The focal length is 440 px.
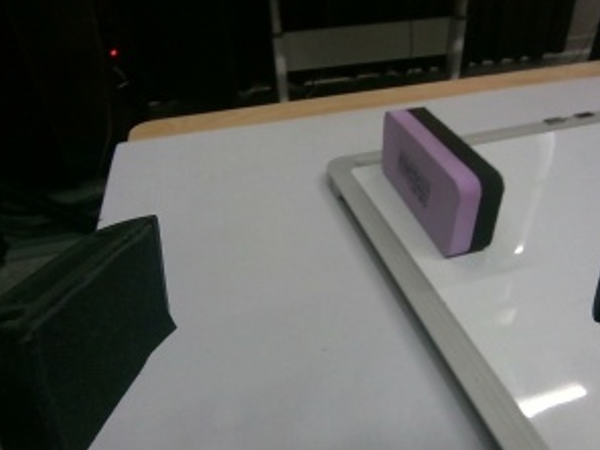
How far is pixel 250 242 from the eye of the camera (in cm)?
28.9

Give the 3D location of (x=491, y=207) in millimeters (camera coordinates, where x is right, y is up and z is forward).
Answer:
(102, 9, 225)

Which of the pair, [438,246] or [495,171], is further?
[438,246]

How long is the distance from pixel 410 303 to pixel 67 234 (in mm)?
1366

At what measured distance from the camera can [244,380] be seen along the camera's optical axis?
0.687 ft

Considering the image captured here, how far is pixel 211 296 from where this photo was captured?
0.254 metres

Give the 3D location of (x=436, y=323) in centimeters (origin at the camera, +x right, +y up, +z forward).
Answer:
(6.7, -4.8, 21.0)

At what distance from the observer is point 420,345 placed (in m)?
0.215

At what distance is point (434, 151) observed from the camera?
0.812ft

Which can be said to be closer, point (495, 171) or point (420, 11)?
point (495, 171)

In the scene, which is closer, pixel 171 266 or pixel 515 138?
pixel 171 266

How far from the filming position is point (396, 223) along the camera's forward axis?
10.91 inches

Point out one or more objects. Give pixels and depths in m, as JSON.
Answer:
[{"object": "eraser", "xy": [440, 183], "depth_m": 0.236}]

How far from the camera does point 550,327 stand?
20.5 centimetres

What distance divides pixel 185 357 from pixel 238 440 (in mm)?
53

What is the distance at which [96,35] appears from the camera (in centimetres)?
121.6

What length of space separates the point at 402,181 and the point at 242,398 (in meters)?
0.167
